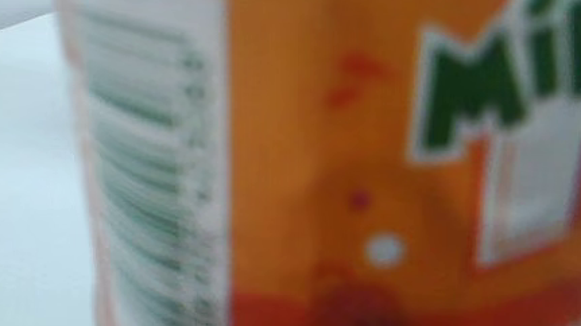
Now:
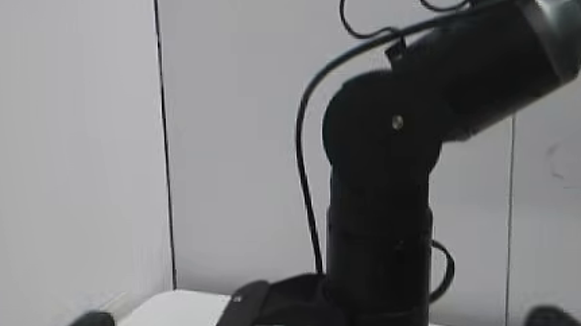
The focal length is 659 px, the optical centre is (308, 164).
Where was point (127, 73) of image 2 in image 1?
out of view
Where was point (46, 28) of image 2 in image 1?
out of view
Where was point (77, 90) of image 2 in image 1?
out of view
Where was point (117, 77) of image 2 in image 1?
out of view
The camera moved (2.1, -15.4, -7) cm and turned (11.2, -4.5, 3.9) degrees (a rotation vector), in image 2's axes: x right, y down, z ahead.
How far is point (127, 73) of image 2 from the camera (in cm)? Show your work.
Same point in image 1: out of view, so can't triangulate
Depth ≈ 73.9 cm
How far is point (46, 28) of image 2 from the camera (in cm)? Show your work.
Same point in image 1: out of view, so can't triangulate
Depth ≈ 63.2 cm
